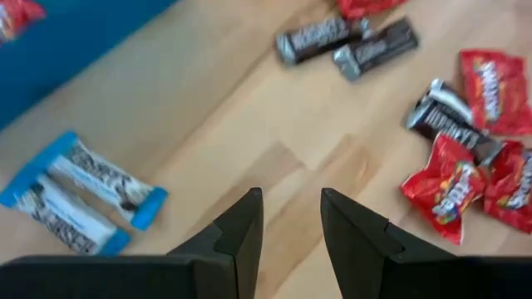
Prompt: Say whether the red wrapper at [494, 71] appears up or down from the red candy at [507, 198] in the image.
Response: Up.

Prompt: Should the gripper move to the right or to the left in order to line up with the red wrapper?
Response: Right.

Prompt: Can you tell me which way the gripper should slide sideways to avoid the red candy?
Response: Left.

